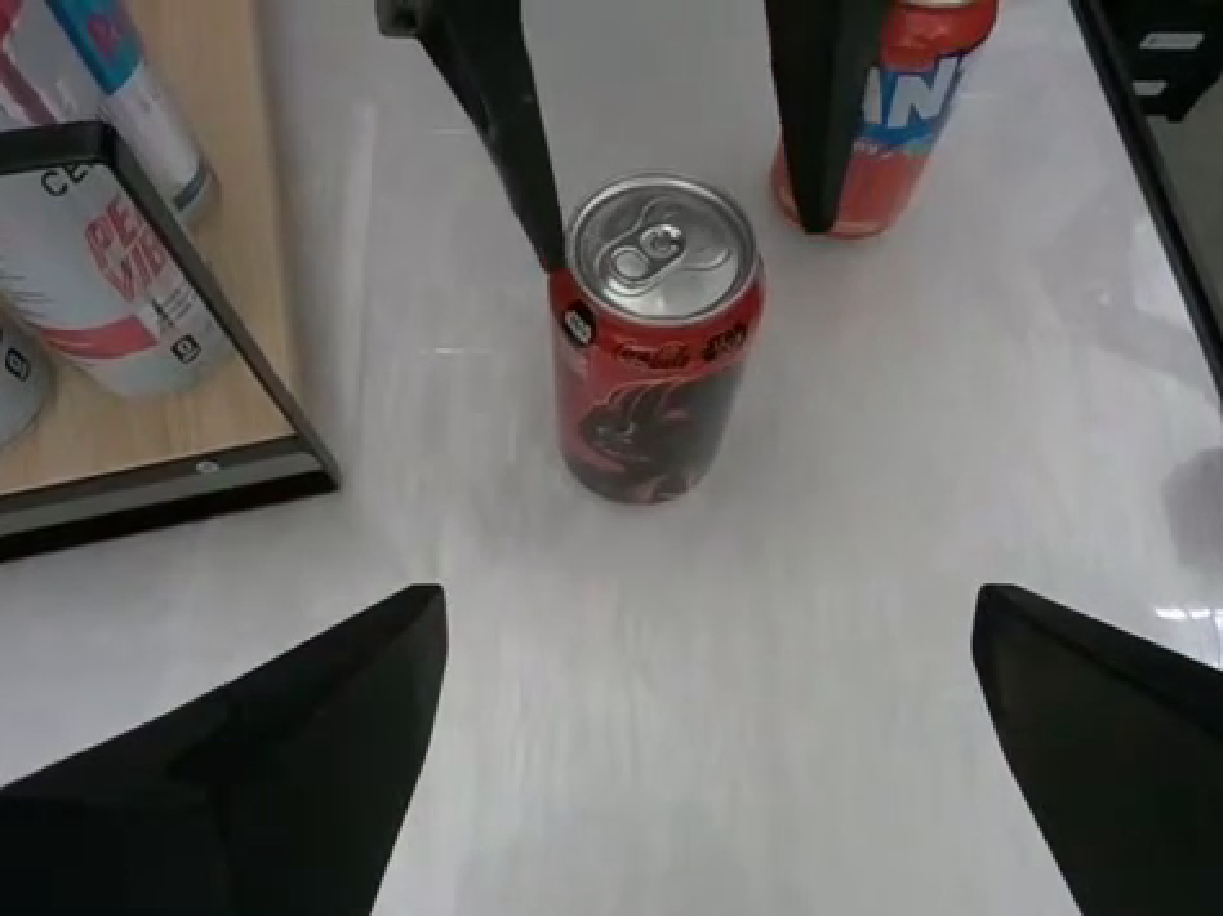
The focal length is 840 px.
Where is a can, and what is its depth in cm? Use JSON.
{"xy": [656, 292], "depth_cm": 22.9}
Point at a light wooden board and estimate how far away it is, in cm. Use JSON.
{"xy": [99, 434], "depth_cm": 28.2}
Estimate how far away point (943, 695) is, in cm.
30.7
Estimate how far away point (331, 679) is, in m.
0.076
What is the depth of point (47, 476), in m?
0.276
